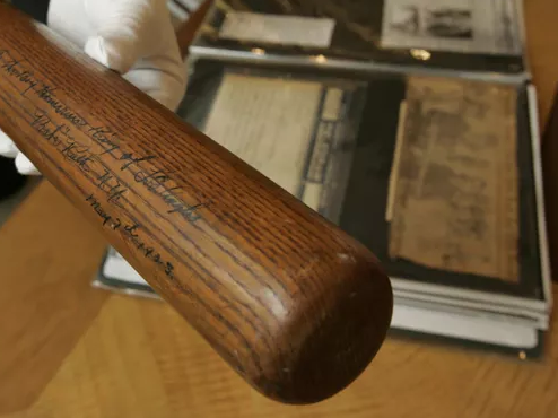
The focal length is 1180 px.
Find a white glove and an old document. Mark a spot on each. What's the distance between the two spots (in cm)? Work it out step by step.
White glove: at (111, 0), depth ≈ 92.2 cm
Old document: at (455, 179), depth ≈ 105.9 cm
Gap across the image ≈ 33.8 cm
Depth gap = 105.9 - 92.2 = 13.7 cm
Total distance = sqrt(gap across the image^2 + depth gap^2) = sqrt(33.8^2 + 13.7^2) = 36.5 cm
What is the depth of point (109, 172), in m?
0.703
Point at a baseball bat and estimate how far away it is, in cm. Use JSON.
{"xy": [144, 180], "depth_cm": 68.7}
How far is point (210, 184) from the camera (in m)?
0.671
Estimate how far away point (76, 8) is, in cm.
97.7
